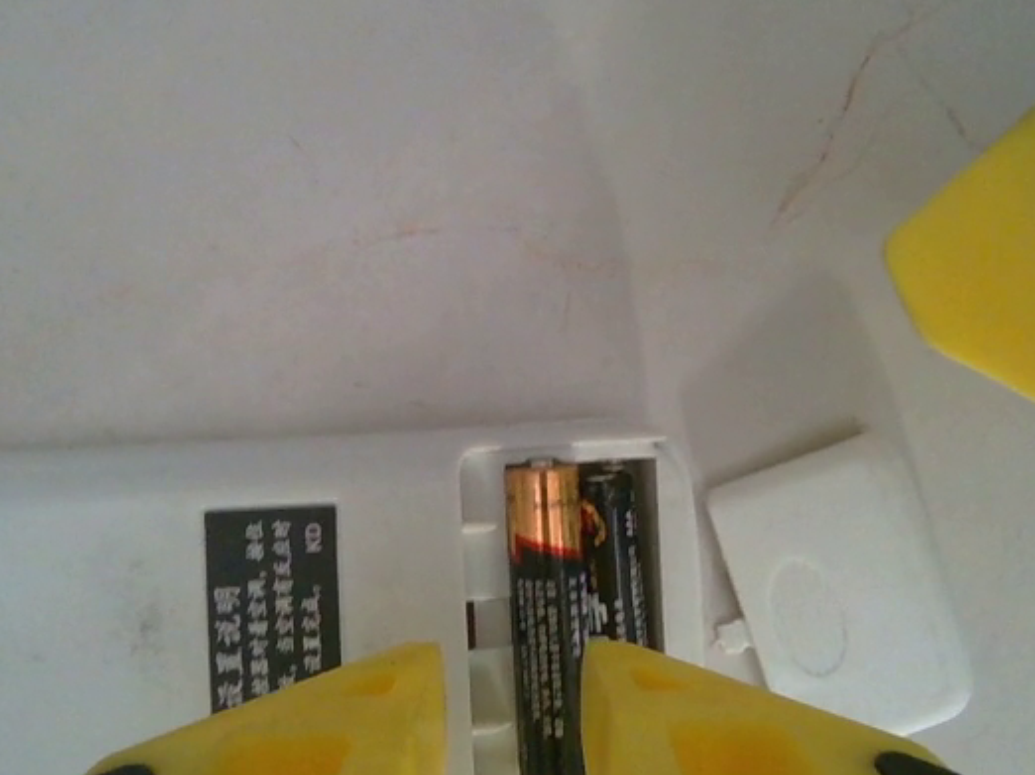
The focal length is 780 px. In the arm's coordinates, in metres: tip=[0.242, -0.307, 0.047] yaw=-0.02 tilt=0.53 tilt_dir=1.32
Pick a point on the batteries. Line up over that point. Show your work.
Batteries: at (577, 611)
Spot straight below the gripper: (501, 652)
Offset right in the picture ≈ 0.011 m
Offset up in the picture ≈ 0.005 m
Picture right, in the arm's axes = (cos(yaw), sin(yaw)) = (cos(-0.02), sin(-0.02)) = (1.000, -0.020)
Picture up, in the arm's axes = (-sin(yaw), cos(yaw)) = (0.020, 1.000)
Move = offset right * picture right + offset up * picture up = 0.011 * (1.000, -0.020) + 0.005 * (0.020, 1.000) = (0.011, 0.005) m
New position = tip + move = (0.242, -0.307) + (0.011, 0.005) = (0.253, -0.302) m
Length of the move = sqrt(0.011^2 + 0.005^2) = 0.012 m
Lined up to begin with (within 0.02 m)? 0.012 < 0.02, so yes
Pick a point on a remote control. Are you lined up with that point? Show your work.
Remote control: at (106, 611)
Spot straight below the gripper: (501, 652)
Offset right in the picture ≈ -0.051 m
Offset up in the picture ≈ 0.008 m
Picture right, in the arm's axes = (cos(yaw), sin(yaw)) = (cos(-0.02), sin(-0.02)) = (1.000, -0.020)
Picture up, in the arm's axes = (-sin(yaw), cos(yaw)) = (0.020, 1.000)
Move = offset right * picture right + offset up * picture up = -0.051 * (1.000, -0.020) + 0.008 * (0.020, 1.000) = (-0.051, 0.009) m
New position = tip + move = (0.242, -0.307) + (-0.051, 0.009) = (0.191, -0.298) m
Length of the move = sqrt((-0.051)^2 + 0.009^2) = 0.052 m
Lined up (within 0.02 m)? 0.052 >= 0.02, so no
